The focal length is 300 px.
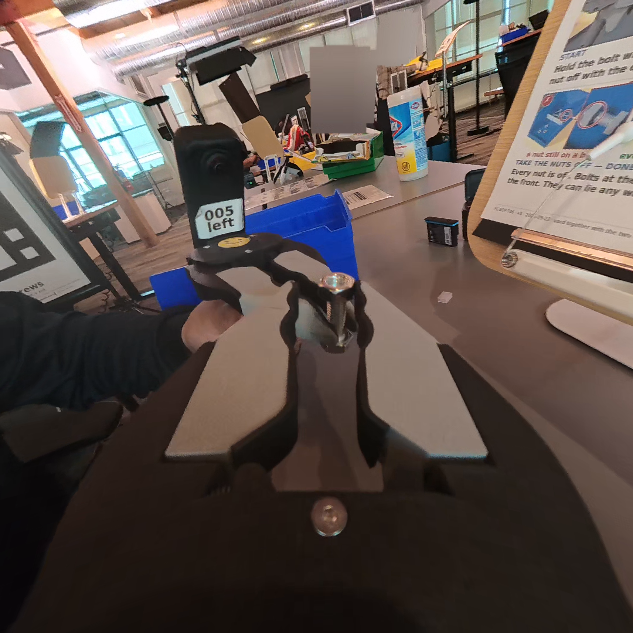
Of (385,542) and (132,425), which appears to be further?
(132,425)

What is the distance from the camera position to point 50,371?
1.138ft

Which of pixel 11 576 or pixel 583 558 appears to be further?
pixel 11 576

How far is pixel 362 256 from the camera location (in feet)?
1.687

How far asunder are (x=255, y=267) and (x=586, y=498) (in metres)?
0.240

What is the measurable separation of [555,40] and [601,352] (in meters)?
0.235

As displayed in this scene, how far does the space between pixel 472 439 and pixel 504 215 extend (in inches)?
9.15

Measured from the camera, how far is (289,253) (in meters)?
0.226

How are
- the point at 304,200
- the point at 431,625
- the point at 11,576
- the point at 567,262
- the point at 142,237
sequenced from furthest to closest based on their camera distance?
the point at 142,237 → the point at 304,200 → the point at 11,576 → the point at 567,262 → the point at 431,625

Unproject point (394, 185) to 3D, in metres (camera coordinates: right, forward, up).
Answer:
(0.227, 0.848, 0.384)

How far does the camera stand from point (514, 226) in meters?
0.225

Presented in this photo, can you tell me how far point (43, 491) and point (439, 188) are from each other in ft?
2.898

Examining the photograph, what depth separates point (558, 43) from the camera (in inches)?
7.85

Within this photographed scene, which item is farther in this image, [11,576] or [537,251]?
[11,576]

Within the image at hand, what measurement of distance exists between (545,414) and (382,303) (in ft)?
0.594

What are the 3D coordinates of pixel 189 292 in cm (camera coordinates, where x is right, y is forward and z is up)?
(-17.3, 41.3, 3.4)

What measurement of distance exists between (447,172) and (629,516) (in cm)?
84.2

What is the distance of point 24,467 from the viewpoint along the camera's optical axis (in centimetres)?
35.5

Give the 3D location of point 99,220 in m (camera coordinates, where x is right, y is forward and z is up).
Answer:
(-1.692, 2.391, 0.761)

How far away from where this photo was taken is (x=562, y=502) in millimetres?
55

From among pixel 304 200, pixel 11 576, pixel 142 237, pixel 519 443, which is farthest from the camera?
pixel 142 237

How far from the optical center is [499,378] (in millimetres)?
241

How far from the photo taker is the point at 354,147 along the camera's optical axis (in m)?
1.004
